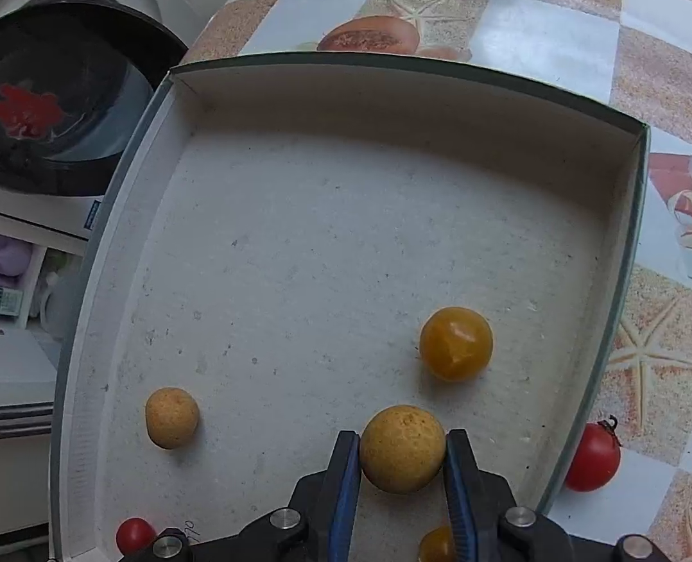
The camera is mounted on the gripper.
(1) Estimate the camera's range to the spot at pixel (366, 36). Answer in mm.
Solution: 175 mm
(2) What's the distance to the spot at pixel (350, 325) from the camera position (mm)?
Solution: 140 mm
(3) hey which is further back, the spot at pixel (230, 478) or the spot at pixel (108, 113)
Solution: the spot at pixel (108, 113)
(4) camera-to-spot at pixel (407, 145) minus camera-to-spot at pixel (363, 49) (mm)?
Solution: -24 mm
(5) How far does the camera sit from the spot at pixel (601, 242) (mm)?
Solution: 116 mm
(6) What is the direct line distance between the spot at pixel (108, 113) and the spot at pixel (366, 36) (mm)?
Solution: 761 mm
